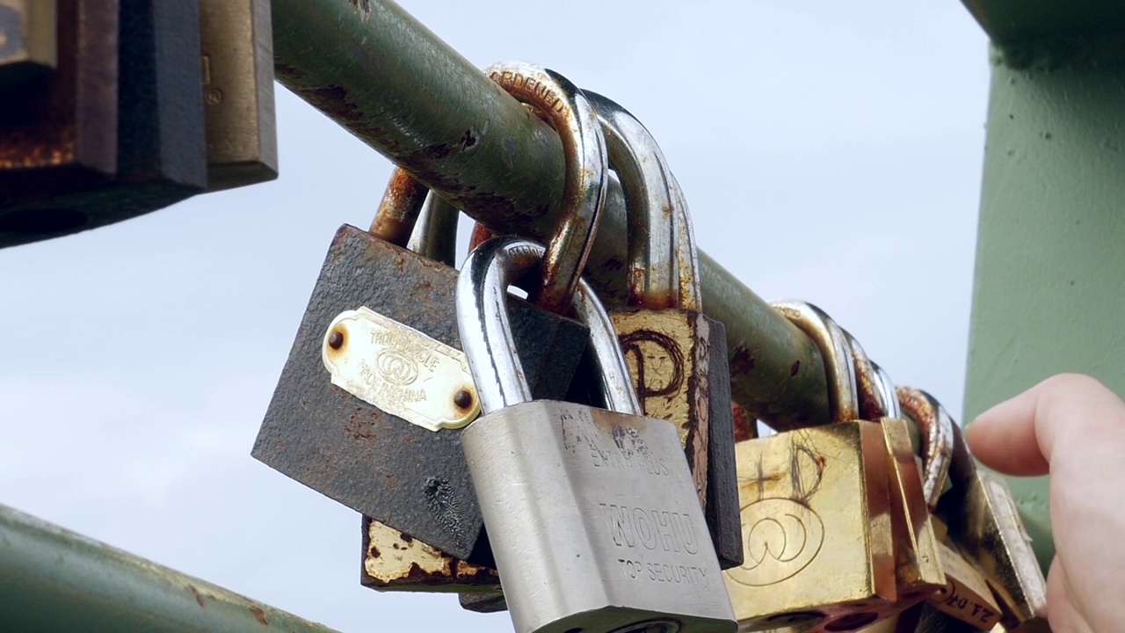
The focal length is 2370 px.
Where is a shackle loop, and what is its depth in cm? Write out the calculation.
Position in the image: (499, 337)
Endpoints: (459, 276), (642, 413)
Size in the image = √((642 − 459)² + (413 − 276)²) = 229 px
True size ≈ 4.4 cm
Distance from the camera = focal length × true size ÷ size in the image = 2370 × 4.4 ÷ 229 = 45.5 cm
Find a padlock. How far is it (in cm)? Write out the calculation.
Position in the image: (405, 351)
Endpoints: (337, 499), (570, 87)
Size in the image = √((570 − 337)² + (499 − 87)²) = 473 px
True size ≈ 9.4 cm
Distance from the camera = focal length × true size ÷ size in the image = 2370 × 9.4 ÷ 473 = 47.1 cm
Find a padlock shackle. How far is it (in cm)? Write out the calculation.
Position in the image: (577, 172)
Endpoints: (550, 71), (563, 309)
Size in the image = √((563 − 550)² + (309 − 71)²) = 238 px
True size ≈ 4.9 cm
Distance from the camera = focal length × true size ÷ size in the image = 2370 × 4.9 ÷ 238 = 48.8 cm
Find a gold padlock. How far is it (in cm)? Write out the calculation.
Position in the image: (812, 527)
Endpoints: (796, 624), (832, 424)
Size in the image = √((832 − 796)² + (624 − 424)²) = 203 px
True size ≈ 5.4 cm
Distance from the camera = focal length × true size ÷ size in the image = 2370 × 5.4 ÷ 203 = 63.0 cm
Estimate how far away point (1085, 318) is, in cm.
85.0
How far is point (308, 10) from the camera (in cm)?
40.9
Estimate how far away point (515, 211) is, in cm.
48.9
